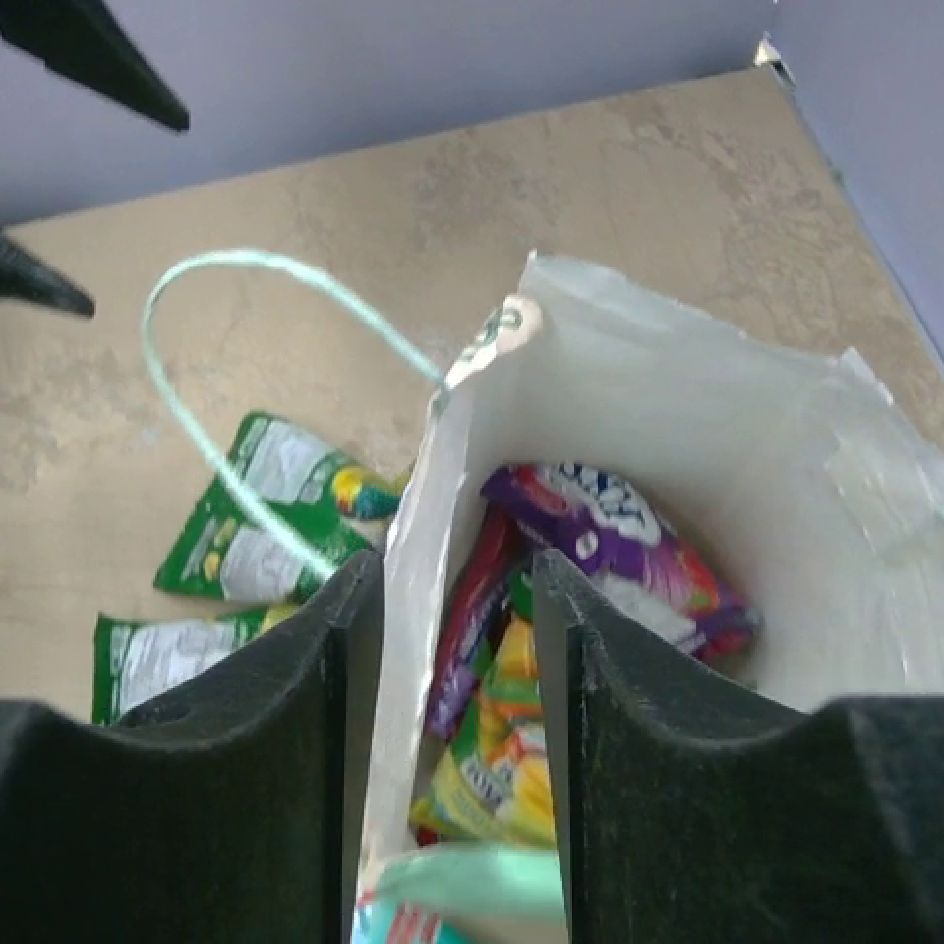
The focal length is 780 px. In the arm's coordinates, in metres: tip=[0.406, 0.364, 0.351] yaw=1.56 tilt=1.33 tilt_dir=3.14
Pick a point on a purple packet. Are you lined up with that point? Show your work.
Purple packet: at (579, 510)
Going straight down, the gripper lands at: (487, 733)
Gap right in the image ≈ 0.050 m
Gap up in the image ≈ 0.105 m
Image right, in the arm's axes = (cos(yaw), sin(yaw)) = (cos(1.56), sin(1.56)) = (0.011, 1.000)
Image up, in the arm's axes = (-sin(yaw), cos(yaw)) = (-1.000, 0.011)
Move = gap right × image right + gap up × image up = 0.050 × (0.011, 1.000) + 0.105 × (-1.000, 0.011) = (-0.104, 0.051) m
Goal = tip + move = (0.406, 0.364) + (-0.104, 0.051) = (0.302, 0.415) m
Length of the move = √((-0.104)² + 0.051²) = 0.116 m
Lined up (within 0.02 m)? 0.116 ≥ 0.02, so no
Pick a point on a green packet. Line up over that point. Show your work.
Green packet: at (146, 659)
Going straight down, the gripper lands at: (487, 733)
Gap right in the image ≈ -0.206 m
Gap up in the image ≈ 0.052 m
Image right, in the arm's axes = (cos(yaw), sin(yaw)) = (cos(1.56), sin(1.56)) = (0.011, 1.000)
Image up, in the arm's axes = (-sin(yaw), cos(yaw)) = (-1.000, 0.011)
Move = gap right × image right + gap up × image up = -0.206 × (0.011, 1.000) + 0.052 × (-1.000, 0.011) = (-0.054, -0.205) m
Goal = tip + move = (0.406, 0.364) + (-0.054, -0.205) = (0.352, 0.159) m
Length of the move = √((-0.054)² + (-0.205)²) = 0.212 m
Lined up before moving (within 0.02 m)? 0.212 ≥ 0.02, so no
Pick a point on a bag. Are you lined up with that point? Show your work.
Bag: at (775, 451)
Going straight down, the gripper lands at: (487, 733)
Gap right in the image ≈ 0.118 m
Gap up in the image ≈ 0.089 m
Image right, in the arm's axes = (cos(yaw), sin(yaw)) = (cos(1.56), sin(1.56)) = (0.011, 1.000)
Image up, in the arm's axes = (-sin(yaw), cos(yaw)) = (-1.000, 0.011)
Move = gap right × image right + gap up × image up = 0.118 × (0.011, 1.000) + 0.089 × (-1.000, 0.011) = (-0.088, 0.119) m
Goal = tip + move = (0.406, 0.364) + (-0.088, 0.119) = (0.318, 0.483) m
Length of the move = √((-0.088)² + 0.119²) = 0.148 m
Lined up (within 0.02 m)? 0.148 ≥ 0.02, so no
